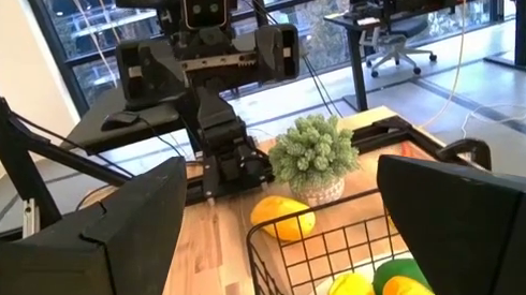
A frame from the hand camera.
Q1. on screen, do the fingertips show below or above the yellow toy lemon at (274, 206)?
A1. above

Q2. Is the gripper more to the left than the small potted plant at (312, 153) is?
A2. yes

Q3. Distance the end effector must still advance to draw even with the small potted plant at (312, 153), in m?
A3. ~0.376 meters

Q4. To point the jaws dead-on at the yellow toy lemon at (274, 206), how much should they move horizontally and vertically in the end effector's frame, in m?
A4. 0.024 meters right, 0.269 meters down

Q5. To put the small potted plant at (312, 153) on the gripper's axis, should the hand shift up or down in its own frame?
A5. down

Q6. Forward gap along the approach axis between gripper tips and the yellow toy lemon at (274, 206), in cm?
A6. ~34.9 centimeters

